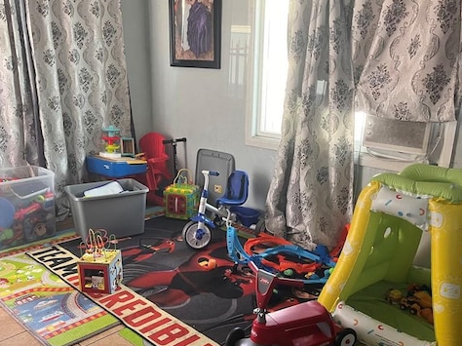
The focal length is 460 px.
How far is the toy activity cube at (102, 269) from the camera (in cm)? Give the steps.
Edge pixels: (77, 272), (122, 272)
Physical span: about 24.8 cm
Span in pixels = 122 - 77 = 45 px
Depth = focal length * physical span / span in pixels = 460 * 24.8 / 45 = 253.5 cm
